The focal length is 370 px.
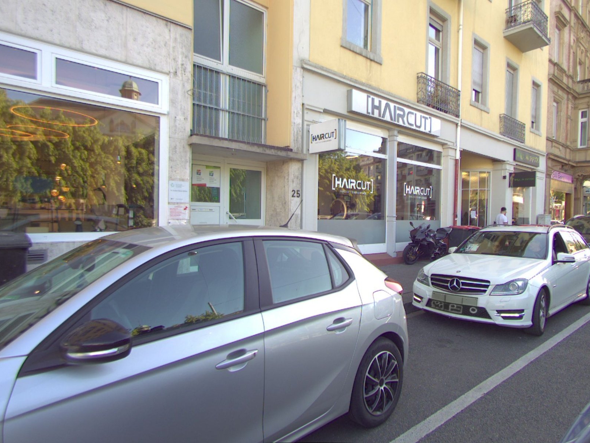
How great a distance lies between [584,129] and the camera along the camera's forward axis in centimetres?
2045

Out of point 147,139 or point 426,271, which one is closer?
point 426,271

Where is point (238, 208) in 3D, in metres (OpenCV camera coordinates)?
(-1.43, -0.32, 9.39)

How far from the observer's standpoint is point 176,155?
20.3 ft

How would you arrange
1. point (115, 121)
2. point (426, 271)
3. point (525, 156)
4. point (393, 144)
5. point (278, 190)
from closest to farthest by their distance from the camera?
point (426, 271) → point (278, 190) → point (115, 121) → point (393, 144) → point (525, 156)

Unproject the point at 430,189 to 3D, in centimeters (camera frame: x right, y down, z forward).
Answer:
(428, -96, 1140)

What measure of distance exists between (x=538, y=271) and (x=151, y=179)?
253 inches

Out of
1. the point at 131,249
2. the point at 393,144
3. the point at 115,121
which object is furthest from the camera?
the point at 393,144

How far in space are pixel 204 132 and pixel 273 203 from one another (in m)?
2.41

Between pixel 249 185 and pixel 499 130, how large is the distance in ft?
34.3

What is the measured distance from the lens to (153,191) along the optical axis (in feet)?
21.4

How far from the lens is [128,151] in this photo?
8190 millimetres

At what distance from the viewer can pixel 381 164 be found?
10099mm

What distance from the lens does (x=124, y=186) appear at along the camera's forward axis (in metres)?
8.48

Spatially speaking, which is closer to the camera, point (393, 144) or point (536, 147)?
point (393, 144)

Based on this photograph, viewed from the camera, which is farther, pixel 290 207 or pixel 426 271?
pixel 290 207

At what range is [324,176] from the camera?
50.4 feet

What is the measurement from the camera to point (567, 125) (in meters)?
19.5

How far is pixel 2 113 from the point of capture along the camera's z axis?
1114 cm

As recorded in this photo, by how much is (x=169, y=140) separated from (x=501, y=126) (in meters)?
13.2

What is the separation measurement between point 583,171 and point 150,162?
76.9 feet

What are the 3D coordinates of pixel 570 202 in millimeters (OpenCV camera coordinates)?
(16000, -1094, 20643)

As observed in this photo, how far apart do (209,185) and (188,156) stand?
49.1 inches
